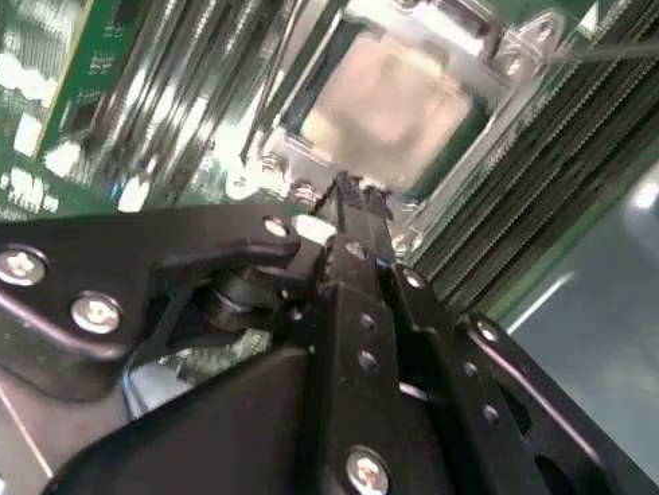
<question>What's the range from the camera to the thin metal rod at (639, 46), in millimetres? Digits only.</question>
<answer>164</answer>
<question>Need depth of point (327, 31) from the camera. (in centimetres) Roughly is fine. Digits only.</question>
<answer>16</answer>
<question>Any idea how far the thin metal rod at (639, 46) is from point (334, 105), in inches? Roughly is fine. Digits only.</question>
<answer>4</answer>
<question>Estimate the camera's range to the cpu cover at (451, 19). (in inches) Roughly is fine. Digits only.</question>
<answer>6</answer>
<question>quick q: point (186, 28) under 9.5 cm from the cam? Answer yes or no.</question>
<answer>No</answer>
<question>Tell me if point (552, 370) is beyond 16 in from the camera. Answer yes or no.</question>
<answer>No</answer>
